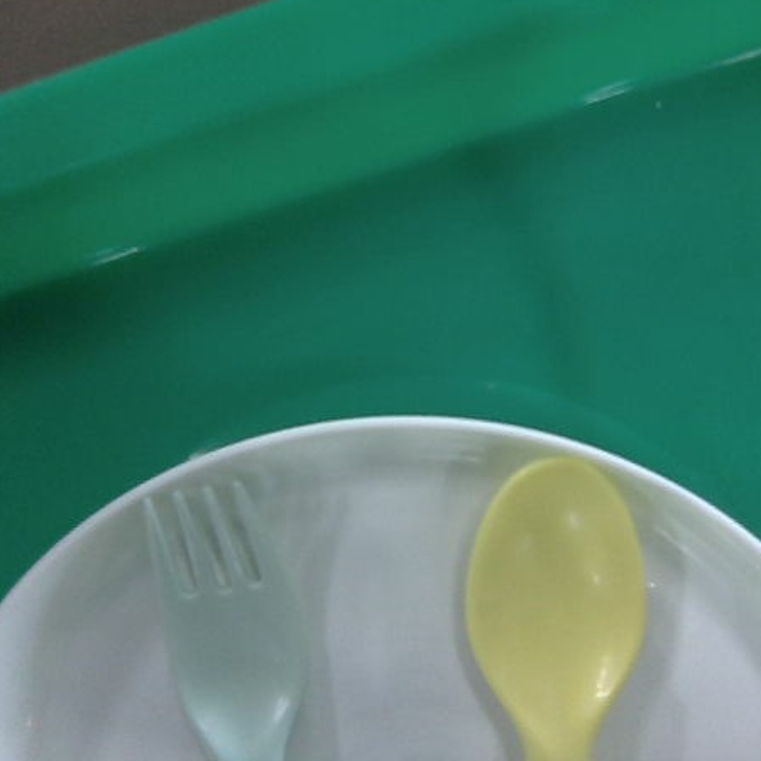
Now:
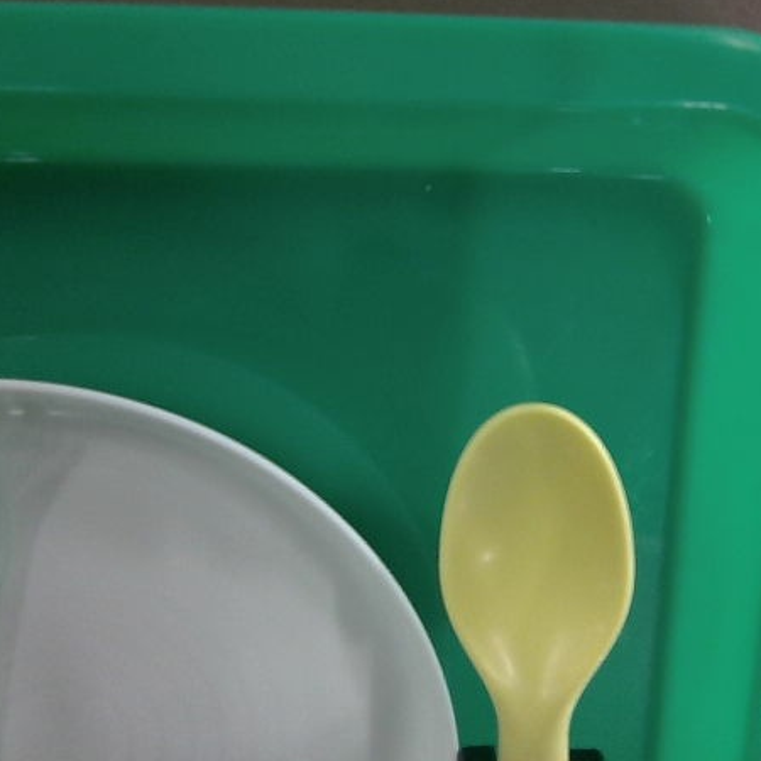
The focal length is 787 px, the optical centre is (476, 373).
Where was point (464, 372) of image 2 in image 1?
[744, 301]
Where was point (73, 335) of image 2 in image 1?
[308, 384]
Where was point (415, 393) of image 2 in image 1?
[693, 341]
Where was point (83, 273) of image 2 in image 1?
[302, 312]
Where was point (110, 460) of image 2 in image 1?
[384, 508]
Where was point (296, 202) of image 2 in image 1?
[506, 163]
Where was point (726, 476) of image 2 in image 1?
out of view
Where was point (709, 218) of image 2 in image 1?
out of view
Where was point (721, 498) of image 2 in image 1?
out of view
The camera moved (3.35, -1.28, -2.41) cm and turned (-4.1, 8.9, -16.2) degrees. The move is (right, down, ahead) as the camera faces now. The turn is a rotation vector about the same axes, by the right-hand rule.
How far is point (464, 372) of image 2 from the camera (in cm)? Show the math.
Match in image 1: (744, 301)
Lens distortion: small
With the camera's turn undone = (744, 301) rotated by (4.1, -8.9, 16.2) degrees = (633, 307)
Parallax in x = 633 - 464 = 169 px
Pixels from centre = 633 - 476 = 157 px
Depth = (focal length * move right - pixels from centre * move ahead) / parallax = (787 * 3.35 - 157 * (-2.41)) / 169 = (2636.45 - (-378.37)) / 169 = 3014.82 / 169 = 17.8 cm
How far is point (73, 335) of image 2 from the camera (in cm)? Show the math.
Match in image 1: (308, 384)
Lens distortion: small
With the camera's turn undone = (308, 384) rotated by (4.1, -8.9, 16.2) degrees = (187, 260)
Parallax in x = 187 - 73 = 114 px
Pixels from centre = 187 - 476 = -289 px
Depth = (focal length * move right - pixels from centre * move ahead) / parallax = (787 * 3.35 - (-289) * (-2.41)) / 114 = (2636.45 - 696.49) / 114 = 1939.96 / 114 = 17.0 cm
